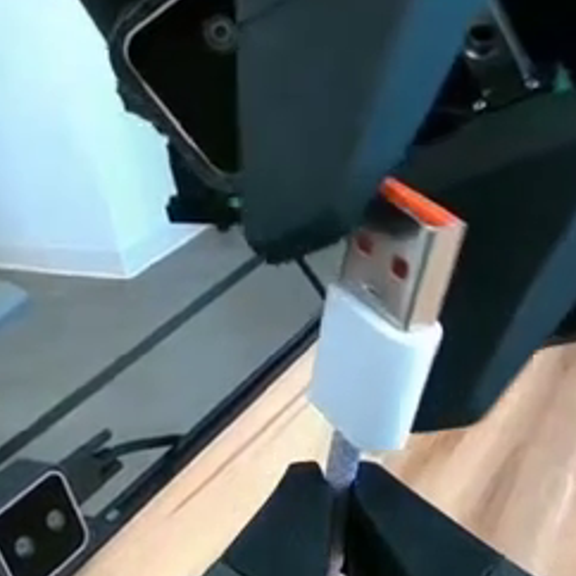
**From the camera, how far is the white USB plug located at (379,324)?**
around 3.2in

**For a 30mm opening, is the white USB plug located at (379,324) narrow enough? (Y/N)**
Y

